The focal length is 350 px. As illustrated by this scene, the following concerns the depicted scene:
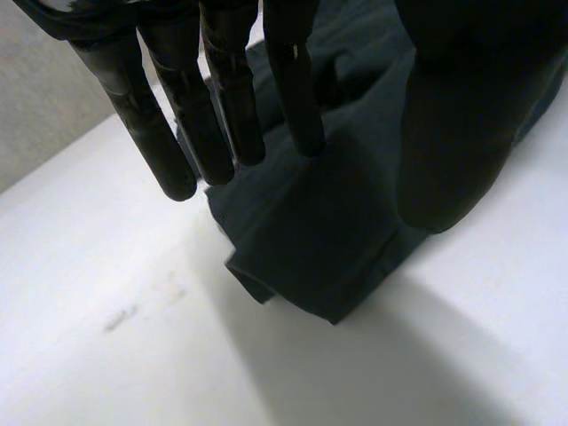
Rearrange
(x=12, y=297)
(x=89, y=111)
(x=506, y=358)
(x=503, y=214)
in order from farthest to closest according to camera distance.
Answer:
(x=89, y=111), (x=12, y=297), (x=503, y=214), (x=506, y=358)

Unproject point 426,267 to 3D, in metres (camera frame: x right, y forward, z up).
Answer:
(0.070, 0.172, -0.026)

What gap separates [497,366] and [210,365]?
0.13m

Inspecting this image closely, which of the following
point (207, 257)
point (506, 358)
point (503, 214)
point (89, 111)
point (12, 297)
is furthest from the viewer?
point (89, 111)

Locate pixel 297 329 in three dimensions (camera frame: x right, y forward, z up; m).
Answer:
(0.007, 0.176, -0.057)

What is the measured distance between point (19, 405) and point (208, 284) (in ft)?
0.46

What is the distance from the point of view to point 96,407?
0.630 ft

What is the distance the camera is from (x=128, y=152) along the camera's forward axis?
0.48 m

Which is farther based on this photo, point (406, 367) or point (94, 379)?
point (94, 379)

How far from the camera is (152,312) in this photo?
8.95 inches

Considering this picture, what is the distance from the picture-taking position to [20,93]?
1.983 ft

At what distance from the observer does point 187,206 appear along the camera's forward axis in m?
0.31

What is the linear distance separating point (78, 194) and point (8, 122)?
1.036 feet

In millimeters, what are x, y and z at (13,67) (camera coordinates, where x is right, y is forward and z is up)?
(-459, 585, 252)

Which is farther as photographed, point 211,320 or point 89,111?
point 89,111

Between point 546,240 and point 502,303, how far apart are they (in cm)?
3.9

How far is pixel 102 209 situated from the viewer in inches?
14.86

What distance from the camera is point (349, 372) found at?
0.15 meters

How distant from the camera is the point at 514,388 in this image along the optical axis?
128 millimetres

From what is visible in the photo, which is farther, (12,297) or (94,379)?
(12,297)

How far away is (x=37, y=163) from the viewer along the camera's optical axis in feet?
2.16

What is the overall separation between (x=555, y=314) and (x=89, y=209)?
0.42 metres

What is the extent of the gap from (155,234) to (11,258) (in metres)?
0.22
